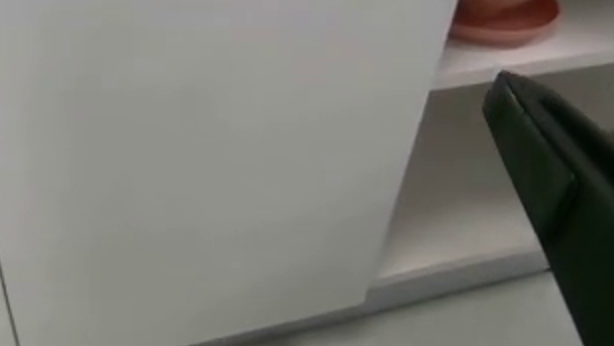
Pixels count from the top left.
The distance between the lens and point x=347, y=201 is 614 mm.
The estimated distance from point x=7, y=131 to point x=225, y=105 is 155 mm.
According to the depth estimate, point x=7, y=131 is 414 mm from the camera.
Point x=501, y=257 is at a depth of 841 mm.
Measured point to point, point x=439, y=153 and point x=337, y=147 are 400 mm apart.
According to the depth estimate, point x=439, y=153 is 930 mm from the camera.
